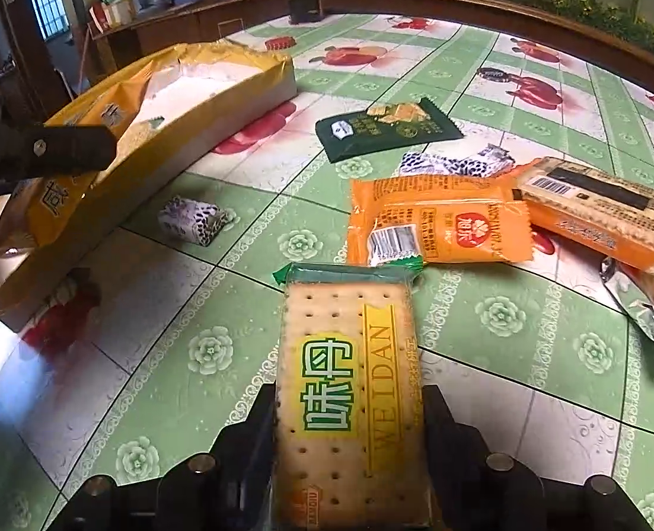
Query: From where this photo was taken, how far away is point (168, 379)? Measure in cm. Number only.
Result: 14.1
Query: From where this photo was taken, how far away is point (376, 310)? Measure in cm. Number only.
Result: 12.8
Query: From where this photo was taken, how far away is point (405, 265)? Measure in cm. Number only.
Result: 16.2
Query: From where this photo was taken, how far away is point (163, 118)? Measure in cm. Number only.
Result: 29.4
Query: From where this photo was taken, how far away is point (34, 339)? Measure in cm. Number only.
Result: 16.1
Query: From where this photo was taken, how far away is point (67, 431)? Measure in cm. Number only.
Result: 12.5
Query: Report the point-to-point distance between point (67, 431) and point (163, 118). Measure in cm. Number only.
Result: 27.1
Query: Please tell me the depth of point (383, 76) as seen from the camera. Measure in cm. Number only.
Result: 32.1
